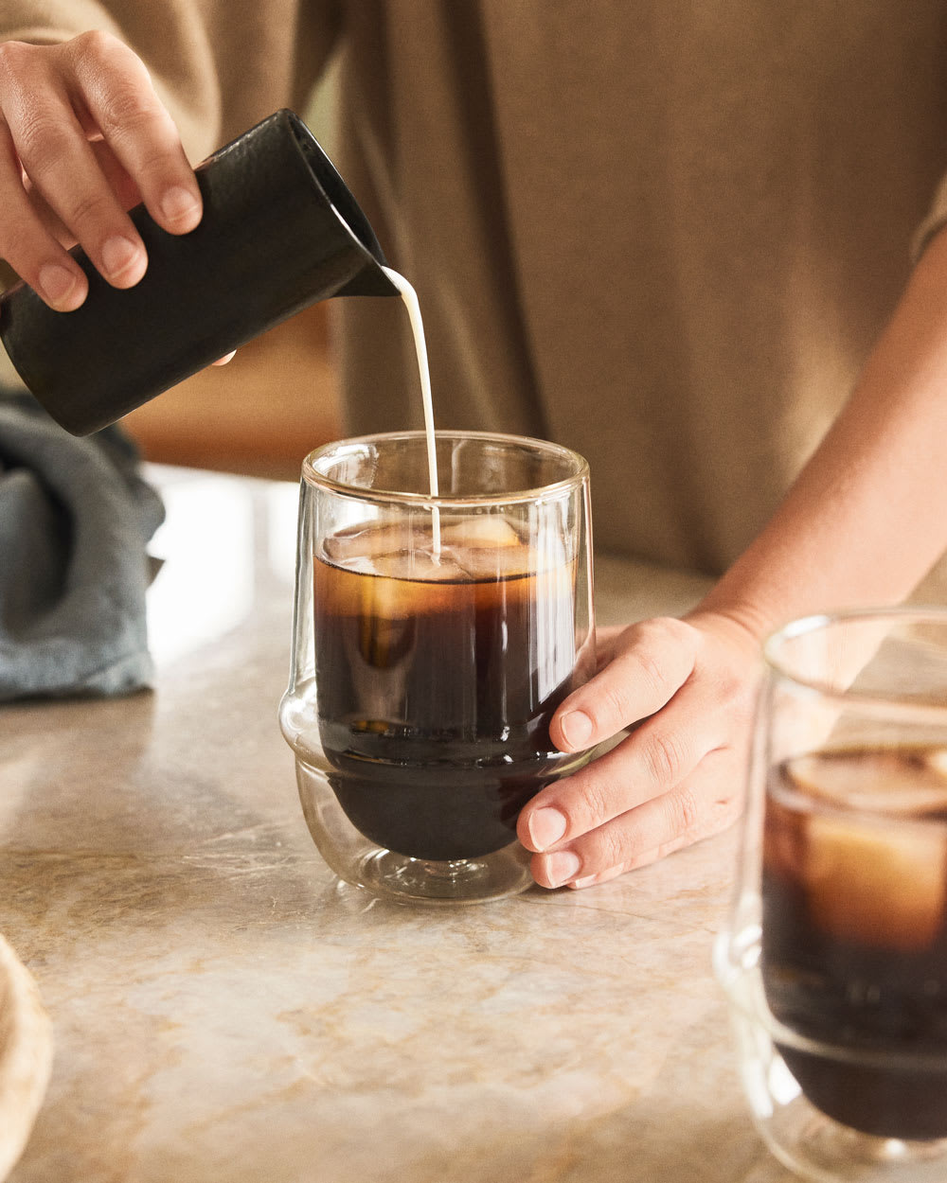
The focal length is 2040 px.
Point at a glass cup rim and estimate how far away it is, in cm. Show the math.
Pixel: (445, 500)
Edges: (303, 468), (587, 471)
Span in the image = sqrt((587 - 303)^2 + (471 - 468)^2) = 284 px
Real span ≈ 8.3 cm
Distance from the camera = focal length * real span / span in the image = 2040 * 8.3 / 284 = 59.6 cm
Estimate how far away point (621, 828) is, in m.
0.62
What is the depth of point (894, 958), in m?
0.46
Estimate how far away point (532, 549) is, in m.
0.58
